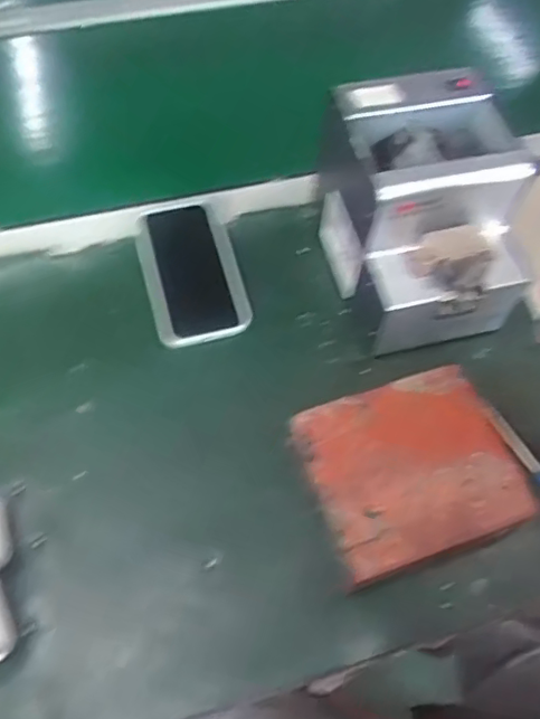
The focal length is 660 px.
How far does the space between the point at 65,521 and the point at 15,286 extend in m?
0.206

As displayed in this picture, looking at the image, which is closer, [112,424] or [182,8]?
[112,424]

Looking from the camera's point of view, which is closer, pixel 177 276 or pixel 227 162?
pixel 177 276

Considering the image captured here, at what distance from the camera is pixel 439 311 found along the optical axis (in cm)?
53.2

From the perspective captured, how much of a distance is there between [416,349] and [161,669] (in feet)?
1.075

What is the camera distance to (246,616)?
1.560 feet

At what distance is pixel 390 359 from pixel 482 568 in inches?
7.37

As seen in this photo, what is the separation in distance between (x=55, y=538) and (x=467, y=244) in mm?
391

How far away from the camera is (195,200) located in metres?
0.640

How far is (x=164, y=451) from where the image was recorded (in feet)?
1.750

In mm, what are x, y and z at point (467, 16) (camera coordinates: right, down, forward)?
(303, -525, 1002)

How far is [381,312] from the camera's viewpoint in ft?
1.693

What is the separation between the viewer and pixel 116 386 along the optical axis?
1.822 feet

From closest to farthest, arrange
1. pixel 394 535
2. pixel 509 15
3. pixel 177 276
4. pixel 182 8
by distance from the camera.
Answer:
1. pixel 394 535
2. pixel 177 276
3. pixel 182 8
4. pixel 509 15

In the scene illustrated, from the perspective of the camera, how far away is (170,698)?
0.449 metres

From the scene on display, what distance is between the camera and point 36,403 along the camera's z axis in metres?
0.545

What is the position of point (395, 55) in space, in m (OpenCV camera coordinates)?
(0.196, -0.477, 1.029)

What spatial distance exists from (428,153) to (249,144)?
609 millimetres

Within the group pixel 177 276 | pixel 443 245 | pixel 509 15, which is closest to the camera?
pixel 443 245

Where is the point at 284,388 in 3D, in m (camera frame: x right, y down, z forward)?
(0.012, 0.025, 0.567)

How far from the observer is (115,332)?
56.4 centimetres

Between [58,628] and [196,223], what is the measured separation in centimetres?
36.1
